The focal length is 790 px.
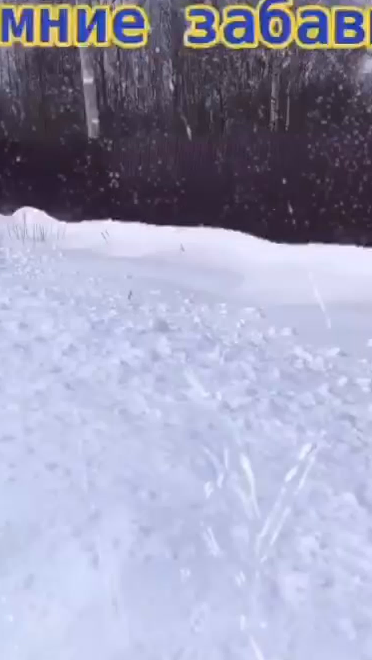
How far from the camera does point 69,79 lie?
77.8 feet

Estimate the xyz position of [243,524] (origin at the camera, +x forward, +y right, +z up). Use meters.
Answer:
(3.78, 0.27, -0.93)

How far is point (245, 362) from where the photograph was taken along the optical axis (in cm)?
620

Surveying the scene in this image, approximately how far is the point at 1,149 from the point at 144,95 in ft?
28.7

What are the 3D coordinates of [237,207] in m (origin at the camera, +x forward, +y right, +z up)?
(13.49, 0.87, 2.08)

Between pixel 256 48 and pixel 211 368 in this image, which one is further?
pixel 256 48

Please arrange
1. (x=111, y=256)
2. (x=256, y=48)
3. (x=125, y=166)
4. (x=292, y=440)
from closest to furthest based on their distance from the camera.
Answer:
(x=292, y=440) → (x=111, y=256) → (x=125, y=166) → (x=256, y=48)

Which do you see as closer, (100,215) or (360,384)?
(360,384)

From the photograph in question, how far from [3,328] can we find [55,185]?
9.25m

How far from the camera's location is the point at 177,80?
22461 millimetres

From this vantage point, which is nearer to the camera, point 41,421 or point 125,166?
point 41,421

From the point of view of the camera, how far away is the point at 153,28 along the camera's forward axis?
22.5 metres

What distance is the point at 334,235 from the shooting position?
40.4 ft

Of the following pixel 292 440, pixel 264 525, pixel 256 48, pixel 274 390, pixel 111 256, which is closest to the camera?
pixel 264 525

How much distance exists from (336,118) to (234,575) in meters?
17.1

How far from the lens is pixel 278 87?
19.8 meters

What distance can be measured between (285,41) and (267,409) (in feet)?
32.3

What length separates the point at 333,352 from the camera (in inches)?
253

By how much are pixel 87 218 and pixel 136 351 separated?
9.30 m

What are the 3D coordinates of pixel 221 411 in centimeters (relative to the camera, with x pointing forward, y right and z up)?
(517, 23, -53)

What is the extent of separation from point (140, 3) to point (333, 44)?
37.6ft

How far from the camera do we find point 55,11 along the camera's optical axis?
50.1ft

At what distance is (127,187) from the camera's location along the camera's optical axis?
579 inches
